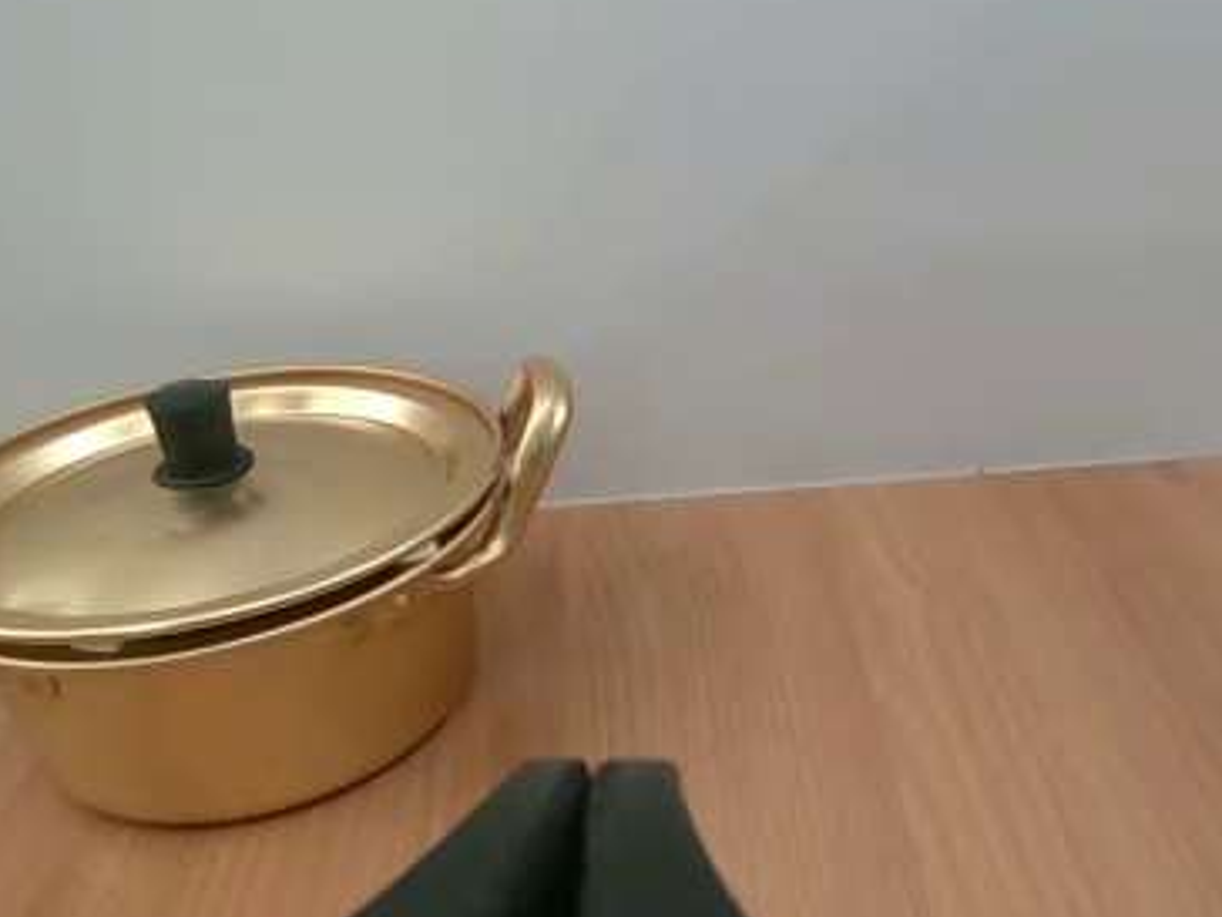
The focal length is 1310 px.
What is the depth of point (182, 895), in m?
0.33
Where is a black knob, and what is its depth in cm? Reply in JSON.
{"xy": [196, 428], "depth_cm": 35.9}
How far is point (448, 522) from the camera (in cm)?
34.6
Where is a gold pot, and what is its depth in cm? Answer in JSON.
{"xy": [203, 579], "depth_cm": 32.3}
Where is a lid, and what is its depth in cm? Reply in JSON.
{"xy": [182, 505], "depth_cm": 35.8}
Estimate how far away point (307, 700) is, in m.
0.33
